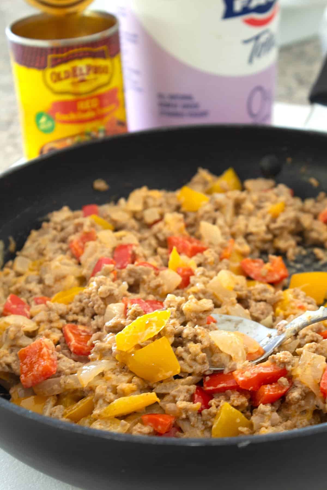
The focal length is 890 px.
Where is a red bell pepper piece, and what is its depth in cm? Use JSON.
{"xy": [259, 375], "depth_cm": 40.6}
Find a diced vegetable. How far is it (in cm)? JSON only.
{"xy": [154, 361], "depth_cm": 40.6}
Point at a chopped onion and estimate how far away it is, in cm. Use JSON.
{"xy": [94, 370], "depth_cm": 41.4}
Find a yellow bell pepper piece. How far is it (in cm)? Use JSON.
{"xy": [128, 404], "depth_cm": 39.5}
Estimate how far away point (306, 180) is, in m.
0.584
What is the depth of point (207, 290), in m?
0.472
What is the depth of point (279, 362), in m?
0.411
